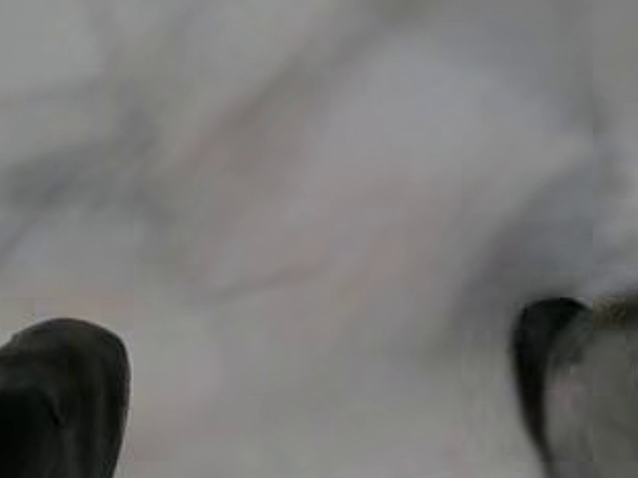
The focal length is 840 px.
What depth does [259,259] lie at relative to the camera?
2.073 feet

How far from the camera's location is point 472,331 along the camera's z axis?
0.608 m

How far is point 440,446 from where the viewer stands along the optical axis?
616 millimetres

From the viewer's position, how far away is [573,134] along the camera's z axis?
0.589 m

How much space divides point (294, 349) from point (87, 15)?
29.7 cm

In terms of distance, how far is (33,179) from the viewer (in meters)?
0.663

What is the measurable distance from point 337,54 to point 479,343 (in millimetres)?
234

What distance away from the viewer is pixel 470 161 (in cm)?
60.1

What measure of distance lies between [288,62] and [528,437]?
328 mm

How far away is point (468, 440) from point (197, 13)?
0.373 m

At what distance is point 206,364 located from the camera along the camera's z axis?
64.3 cm

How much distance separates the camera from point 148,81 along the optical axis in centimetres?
63.9

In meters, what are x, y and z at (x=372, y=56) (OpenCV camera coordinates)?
(0.039, -0.130, 0.609)

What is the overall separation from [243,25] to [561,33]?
22.7 cm

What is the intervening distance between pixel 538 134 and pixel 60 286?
381 mm

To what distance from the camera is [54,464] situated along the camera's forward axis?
0.075 meters

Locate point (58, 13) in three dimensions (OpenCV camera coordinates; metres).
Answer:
(-0.198, -0.171, 0.654)

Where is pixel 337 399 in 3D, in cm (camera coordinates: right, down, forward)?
(1.5, 12.2, 62.8)
